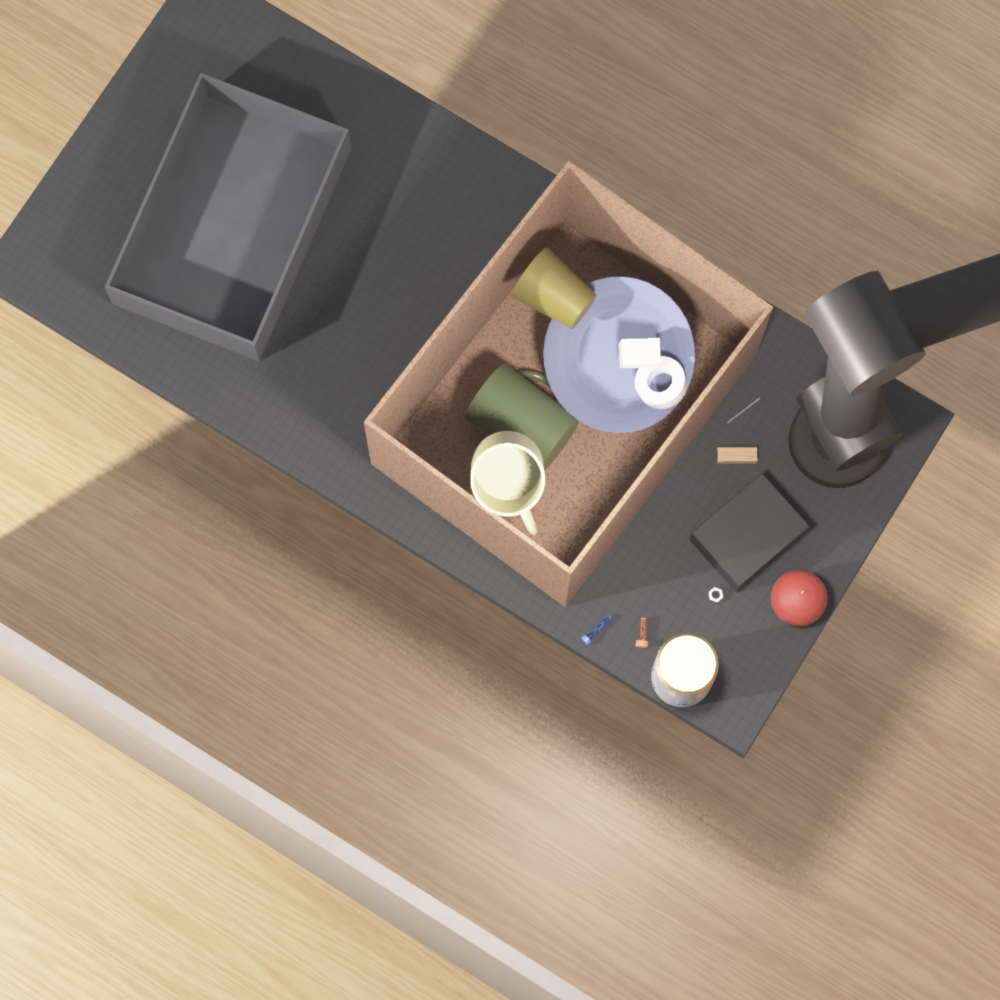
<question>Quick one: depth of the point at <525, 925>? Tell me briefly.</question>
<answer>Depth: 4.10m.</answer>
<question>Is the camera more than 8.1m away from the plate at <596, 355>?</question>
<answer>no</answer>
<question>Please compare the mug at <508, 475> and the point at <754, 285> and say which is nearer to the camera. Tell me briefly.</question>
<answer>The nearer one is the mug at <508, 475>.</answer>
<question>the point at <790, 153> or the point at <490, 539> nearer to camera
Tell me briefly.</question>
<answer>Should be the point at <490, 539>.</answer>
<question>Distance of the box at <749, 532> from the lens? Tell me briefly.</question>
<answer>Roughly 3.52m.</answer>
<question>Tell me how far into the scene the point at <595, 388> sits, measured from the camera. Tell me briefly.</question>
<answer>3.54m from the camera.</answer>
